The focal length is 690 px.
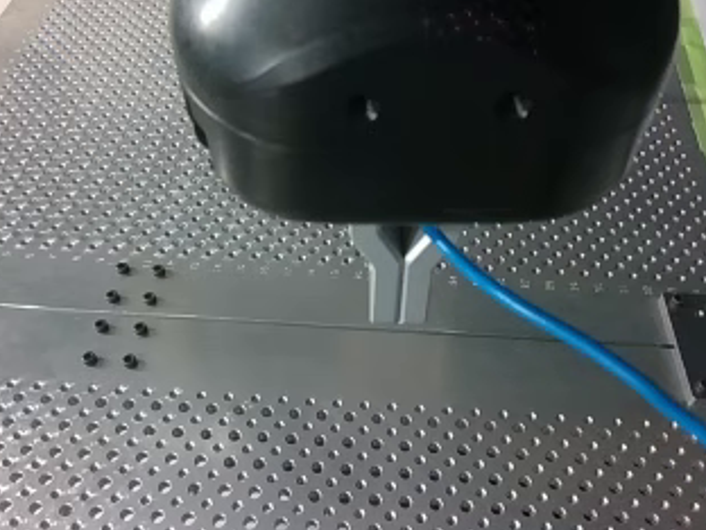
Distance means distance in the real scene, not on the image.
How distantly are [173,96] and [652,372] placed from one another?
53.6cm

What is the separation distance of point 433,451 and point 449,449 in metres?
0.011

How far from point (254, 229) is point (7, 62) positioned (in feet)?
1.280

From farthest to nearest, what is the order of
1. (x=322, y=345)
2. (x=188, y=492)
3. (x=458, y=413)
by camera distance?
(x=322, y=345) → (x=458, y=413) → (x=188, y=492)

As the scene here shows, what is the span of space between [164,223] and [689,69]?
0.601 metres

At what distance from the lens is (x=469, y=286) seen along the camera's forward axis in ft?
1.876

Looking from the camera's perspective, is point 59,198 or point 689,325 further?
point 59,198

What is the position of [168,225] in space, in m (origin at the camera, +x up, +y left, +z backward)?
(0.035, 0.164, -0.610)

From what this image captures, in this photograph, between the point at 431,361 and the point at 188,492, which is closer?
the point at 188,492

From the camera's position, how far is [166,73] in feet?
2.500

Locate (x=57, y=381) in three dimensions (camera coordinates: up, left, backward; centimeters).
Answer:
(-8.6, 21.8, -50.4)

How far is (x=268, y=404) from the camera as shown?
49.4cm

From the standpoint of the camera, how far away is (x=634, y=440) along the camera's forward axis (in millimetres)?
483

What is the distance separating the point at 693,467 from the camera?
470 millimetres

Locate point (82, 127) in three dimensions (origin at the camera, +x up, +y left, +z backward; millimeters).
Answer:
(138, 273, -698)

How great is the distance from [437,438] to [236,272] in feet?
0.713

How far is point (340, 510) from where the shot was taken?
17.49 inches

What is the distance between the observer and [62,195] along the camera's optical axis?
24.92 inches

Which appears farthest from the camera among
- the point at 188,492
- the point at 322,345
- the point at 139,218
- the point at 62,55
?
the point at 62,55

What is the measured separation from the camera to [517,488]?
0.458m

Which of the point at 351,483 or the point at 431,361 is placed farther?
the point at 431,361

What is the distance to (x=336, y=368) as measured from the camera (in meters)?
0.516

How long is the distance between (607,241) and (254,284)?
0.310 meters
